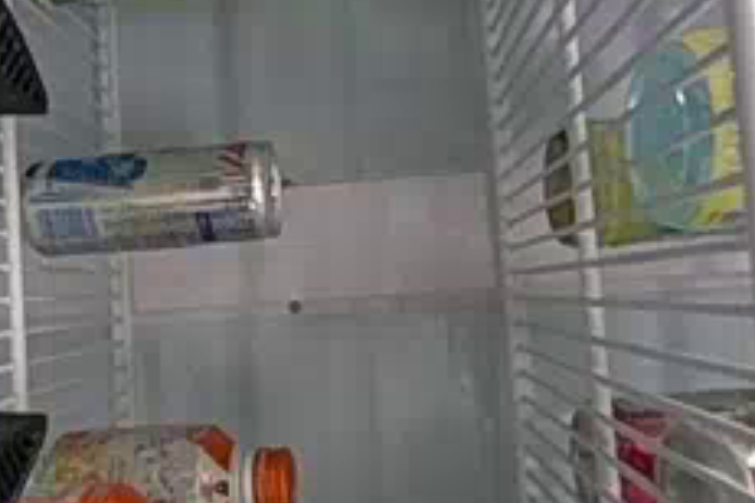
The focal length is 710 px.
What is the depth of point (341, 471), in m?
0.512
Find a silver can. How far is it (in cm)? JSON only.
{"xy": [187, 197], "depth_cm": 35.8}
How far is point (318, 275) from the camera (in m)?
0.514
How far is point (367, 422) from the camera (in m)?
0.511
